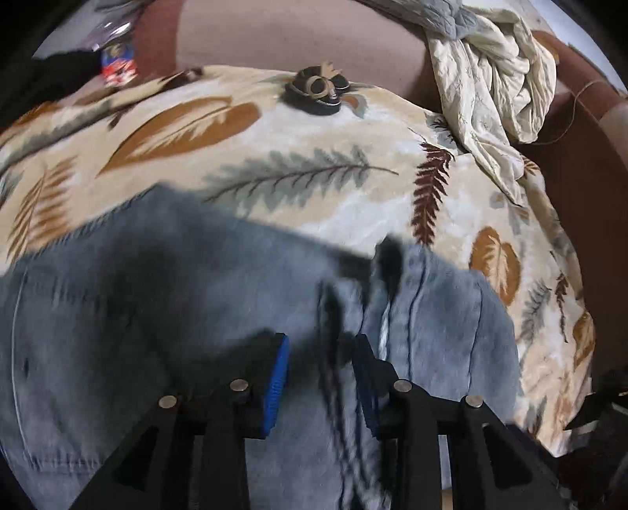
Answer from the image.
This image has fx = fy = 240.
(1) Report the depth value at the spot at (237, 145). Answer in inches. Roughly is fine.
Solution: Roughly 7 in from the viewpoint.
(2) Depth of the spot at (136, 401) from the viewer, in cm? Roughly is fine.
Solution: About 9 cm.
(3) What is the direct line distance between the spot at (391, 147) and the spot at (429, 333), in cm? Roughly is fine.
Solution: Straight line: 22 cm.
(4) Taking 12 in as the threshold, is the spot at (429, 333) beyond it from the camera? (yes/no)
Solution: no
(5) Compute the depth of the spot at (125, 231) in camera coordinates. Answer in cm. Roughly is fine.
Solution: 12 cm.
